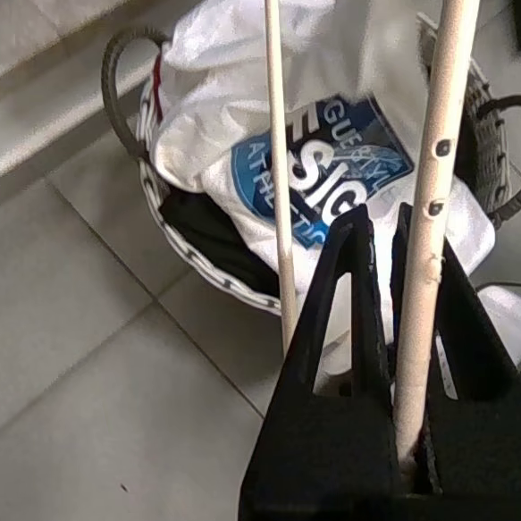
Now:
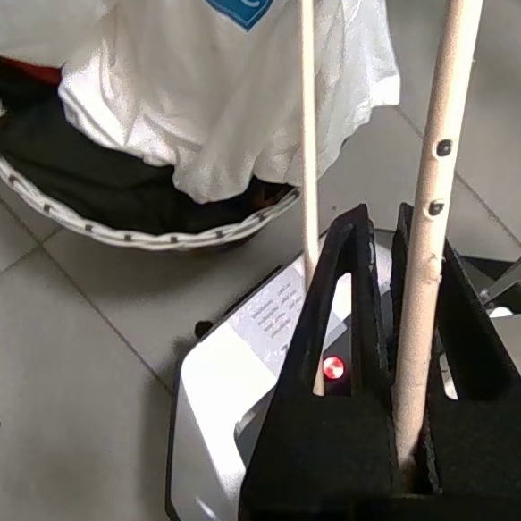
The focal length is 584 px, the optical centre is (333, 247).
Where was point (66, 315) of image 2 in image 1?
[185, 372]
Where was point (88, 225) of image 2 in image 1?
[271, 301]
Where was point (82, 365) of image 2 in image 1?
[203, 425]
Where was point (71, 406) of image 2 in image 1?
[195, 467]
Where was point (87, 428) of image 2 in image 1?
[211, 490]
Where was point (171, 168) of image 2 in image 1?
hidden
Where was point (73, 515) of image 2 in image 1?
out of view
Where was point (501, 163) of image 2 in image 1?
out of view
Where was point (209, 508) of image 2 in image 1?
out of view
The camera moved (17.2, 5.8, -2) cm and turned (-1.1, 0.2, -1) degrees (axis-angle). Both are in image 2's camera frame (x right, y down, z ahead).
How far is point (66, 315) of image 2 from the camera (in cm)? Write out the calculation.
In image 1: (185, 372)
Lens distortion: small
Without the rotation = (185, 372) rotated by (1.1, -0.2, 1) degrees = (181, 358)
Shift in x = 181 - 66 = 115 px
Pixels from centre = 181 - 333 = -152 px
Depth = (focal length * move right - pixels from centre * move ahead) / shift = (584 * 17.2 - (-152) * (-2)) / 115 = (10044.8 - 304) / 115 = 9740.8 / 115 = 84.7 cm
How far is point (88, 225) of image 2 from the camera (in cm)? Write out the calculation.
In image 1: (271, 301)
Lens distortion: small
Without the rotation = (271, 301) rotated by (1.1, -0.2, 1) degrees = (268, 289)
Shift in x = 268 - 88 = 180 px
Pixels from centre = 268 - 333 = -65 px
Depth = (focal length * move right - pixels from centre * move ahead) / shift = (584 * 17.2 - (-65) * (-2)) / 180 = (10044.8 - 130) / 180 = 9914.8 / 180 = 55.1 cm
